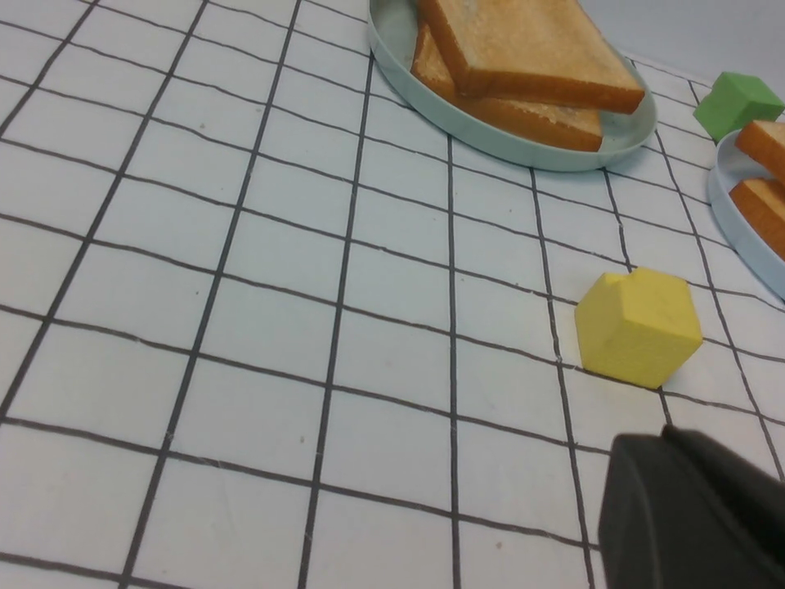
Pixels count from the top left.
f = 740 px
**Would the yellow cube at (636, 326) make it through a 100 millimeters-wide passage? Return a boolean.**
true

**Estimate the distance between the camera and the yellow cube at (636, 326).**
roughly 287 millimeters

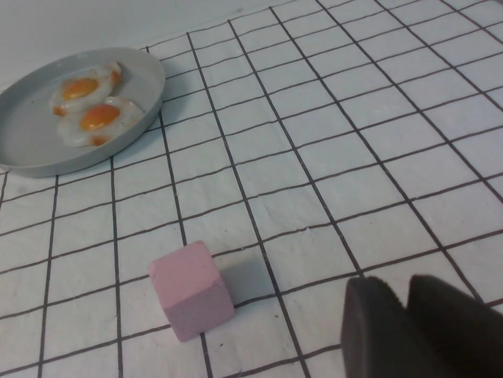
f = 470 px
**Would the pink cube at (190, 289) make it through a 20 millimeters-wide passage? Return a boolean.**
false

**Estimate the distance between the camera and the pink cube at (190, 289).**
roughly 244 millimeters

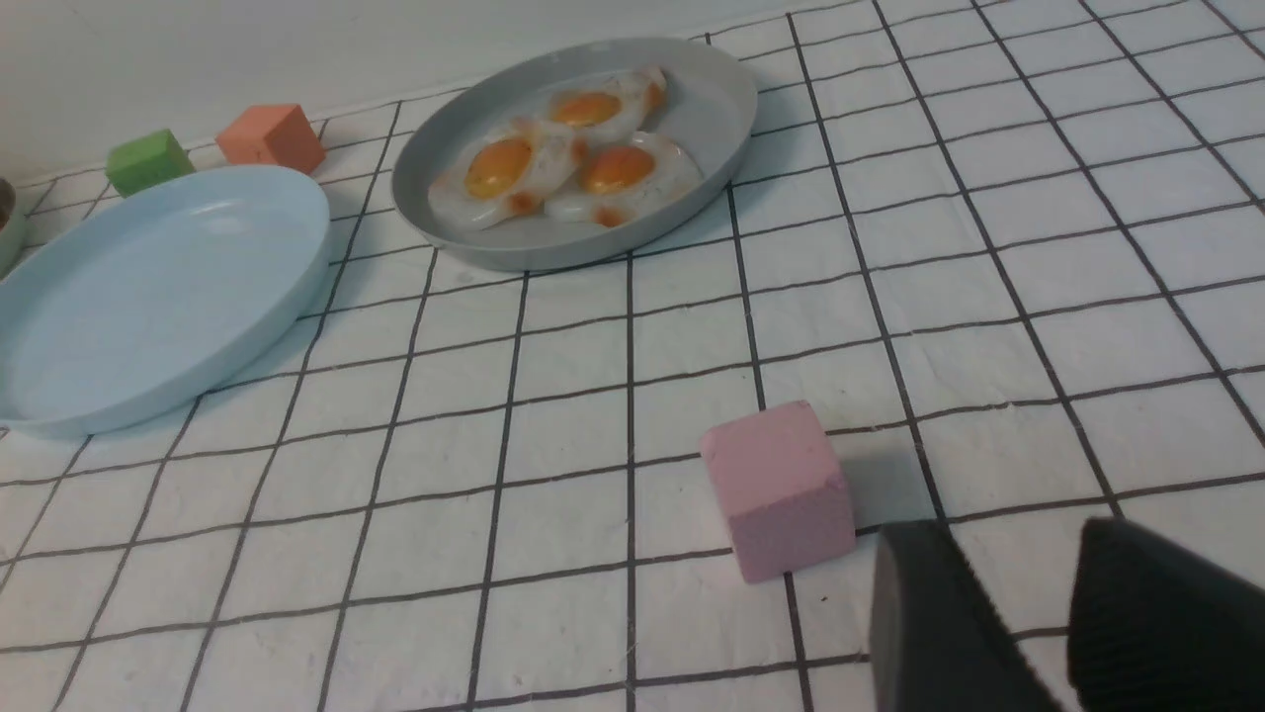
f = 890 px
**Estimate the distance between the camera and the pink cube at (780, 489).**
roughly 244 millimeters

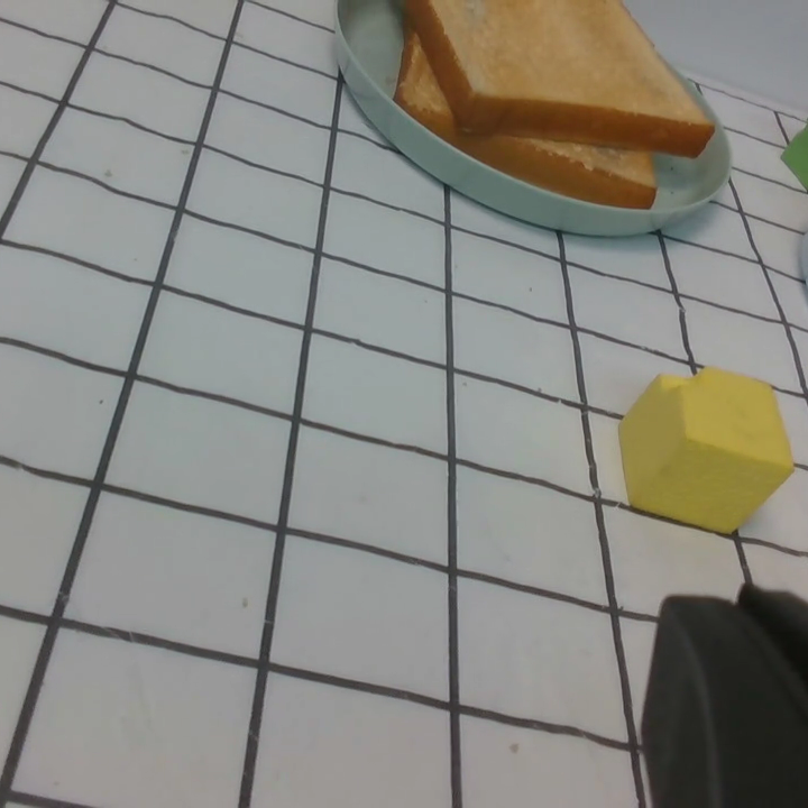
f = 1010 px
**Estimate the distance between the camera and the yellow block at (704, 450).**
roughly 288 millimeters

